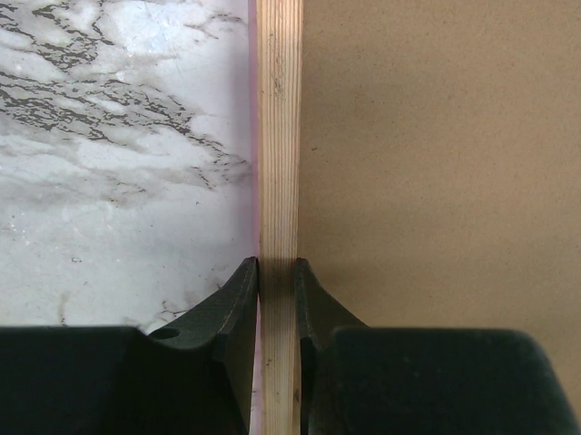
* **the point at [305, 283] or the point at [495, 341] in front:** the point at [495, 341]
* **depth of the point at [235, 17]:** 0.127 m
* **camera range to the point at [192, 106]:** 0.133 m
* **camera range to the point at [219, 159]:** 0.142 m
